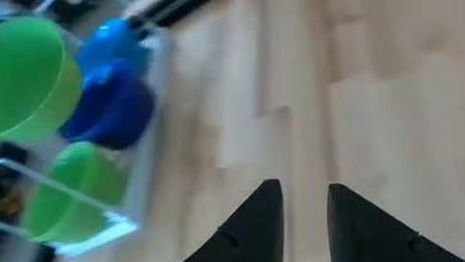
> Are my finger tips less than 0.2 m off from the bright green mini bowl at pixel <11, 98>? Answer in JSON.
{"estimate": false}
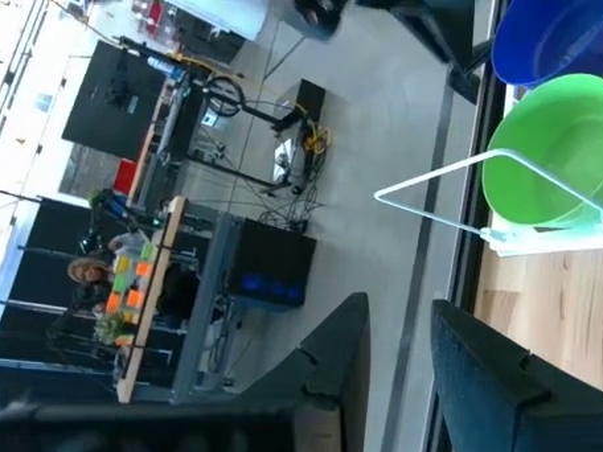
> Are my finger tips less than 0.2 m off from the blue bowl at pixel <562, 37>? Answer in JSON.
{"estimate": false}
